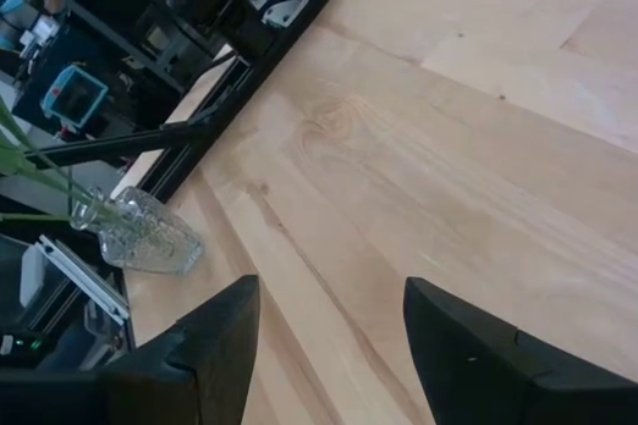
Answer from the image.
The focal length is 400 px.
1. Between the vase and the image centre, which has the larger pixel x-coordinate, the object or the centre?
the centre
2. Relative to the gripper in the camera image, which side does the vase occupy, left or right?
left
